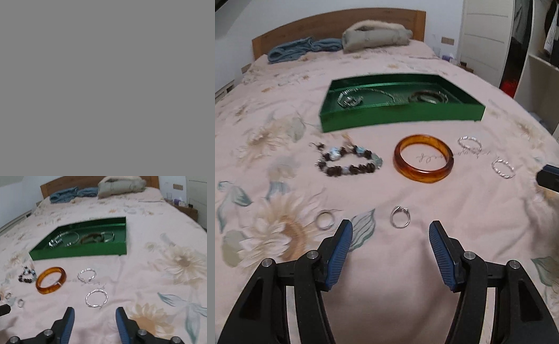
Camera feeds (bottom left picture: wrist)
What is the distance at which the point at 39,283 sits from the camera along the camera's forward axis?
24.5cm

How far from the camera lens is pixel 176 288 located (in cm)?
17.7

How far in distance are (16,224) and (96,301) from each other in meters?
2.27

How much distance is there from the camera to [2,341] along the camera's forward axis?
125 mm

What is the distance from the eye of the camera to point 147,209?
0.65 meters

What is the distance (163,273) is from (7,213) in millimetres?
2317

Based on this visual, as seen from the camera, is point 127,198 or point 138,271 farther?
point 127,198

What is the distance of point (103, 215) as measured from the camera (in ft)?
2.00

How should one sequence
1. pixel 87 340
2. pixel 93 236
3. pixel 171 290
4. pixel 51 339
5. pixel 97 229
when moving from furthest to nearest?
pixel 97 229 > pixel 93 236 > pixel 171 290 > pixel 87 340 > pixel 51 339

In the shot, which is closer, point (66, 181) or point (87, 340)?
point (87, 340)

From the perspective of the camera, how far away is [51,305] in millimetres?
193

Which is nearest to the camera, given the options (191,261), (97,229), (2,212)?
(191,261)

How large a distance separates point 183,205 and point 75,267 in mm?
1616

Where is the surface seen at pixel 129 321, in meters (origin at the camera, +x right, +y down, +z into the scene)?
(0.020, 0.046, 0.080)

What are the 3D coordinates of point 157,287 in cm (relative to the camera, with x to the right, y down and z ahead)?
(9.5, 4.4, 18.8)

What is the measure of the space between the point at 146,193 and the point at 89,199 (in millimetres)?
672

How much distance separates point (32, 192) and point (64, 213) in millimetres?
1610

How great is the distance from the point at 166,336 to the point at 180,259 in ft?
0.59

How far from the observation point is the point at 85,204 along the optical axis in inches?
43.32

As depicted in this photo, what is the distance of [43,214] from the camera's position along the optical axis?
4.109 feet

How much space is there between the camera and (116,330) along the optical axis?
0.14 meters

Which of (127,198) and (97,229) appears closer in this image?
(97,229)

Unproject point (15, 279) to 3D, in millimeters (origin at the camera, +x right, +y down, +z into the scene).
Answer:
(-259, 47, 281)
